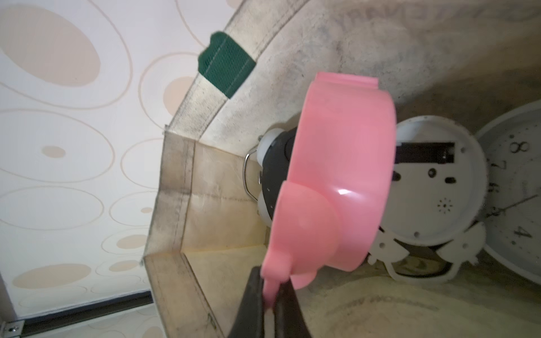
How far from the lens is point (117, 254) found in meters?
0.416

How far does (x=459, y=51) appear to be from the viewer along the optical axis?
0.122 meters

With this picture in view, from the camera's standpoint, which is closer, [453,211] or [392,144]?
[392,144]

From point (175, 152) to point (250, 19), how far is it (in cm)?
12.7

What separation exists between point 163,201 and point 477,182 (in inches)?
8.91

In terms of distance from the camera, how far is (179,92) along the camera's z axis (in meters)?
0.217

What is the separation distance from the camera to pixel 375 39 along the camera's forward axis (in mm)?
135

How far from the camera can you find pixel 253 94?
0.575ft

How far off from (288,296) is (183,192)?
0.143 m

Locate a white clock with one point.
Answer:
(433, 187)

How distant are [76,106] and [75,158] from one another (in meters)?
0.074

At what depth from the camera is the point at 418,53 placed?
134 millimetres

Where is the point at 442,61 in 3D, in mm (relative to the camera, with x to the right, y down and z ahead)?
(121, -69, 132)

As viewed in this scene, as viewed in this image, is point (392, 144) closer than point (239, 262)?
Yes

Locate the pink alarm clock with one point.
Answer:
[339, 175]

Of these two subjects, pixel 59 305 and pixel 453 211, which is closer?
pixel 453 211

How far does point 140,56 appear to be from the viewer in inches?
7.09

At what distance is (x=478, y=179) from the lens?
112 millimetres

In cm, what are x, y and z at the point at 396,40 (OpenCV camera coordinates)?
(8.8, -8.2, 13.1)
